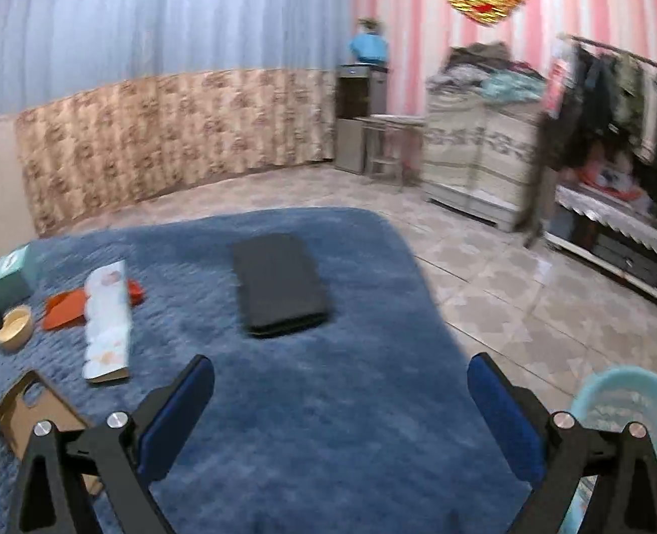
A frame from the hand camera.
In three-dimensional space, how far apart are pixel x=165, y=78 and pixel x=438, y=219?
~7.2 ft.
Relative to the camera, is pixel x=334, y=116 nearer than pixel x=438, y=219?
Nope.
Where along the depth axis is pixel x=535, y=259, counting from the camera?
~4.7 ft.
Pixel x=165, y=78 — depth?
~5.7 ft.
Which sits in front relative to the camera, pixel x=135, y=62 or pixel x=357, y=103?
Pixel x=135, y=62.
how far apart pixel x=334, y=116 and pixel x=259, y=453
~10.0 ft.
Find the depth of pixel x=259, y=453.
~0.6 ft.
